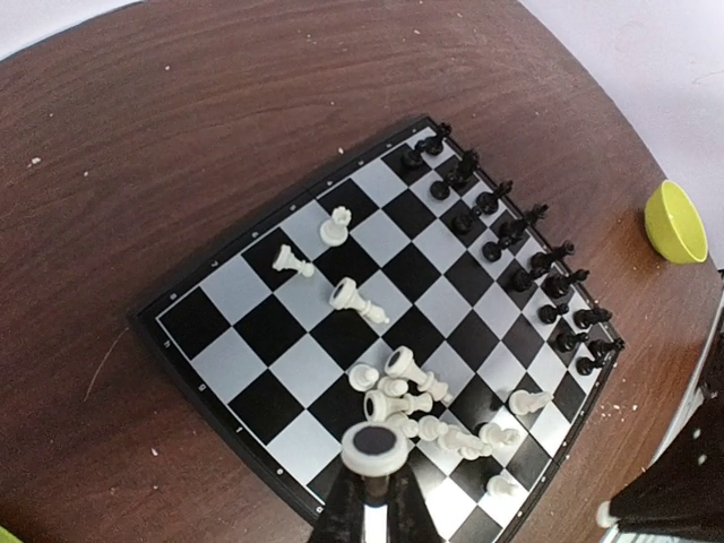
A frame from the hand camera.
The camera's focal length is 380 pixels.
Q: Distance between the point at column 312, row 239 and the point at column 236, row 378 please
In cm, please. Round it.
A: 10 cm
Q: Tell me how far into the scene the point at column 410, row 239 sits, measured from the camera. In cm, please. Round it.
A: 26 cm
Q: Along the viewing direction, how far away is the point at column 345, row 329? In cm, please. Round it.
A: 23 cm
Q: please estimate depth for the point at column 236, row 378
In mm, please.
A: 199 mm
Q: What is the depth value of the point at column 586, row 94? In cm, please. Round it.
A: 47 cm
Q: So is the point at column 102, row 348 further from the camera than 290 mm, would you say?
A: No
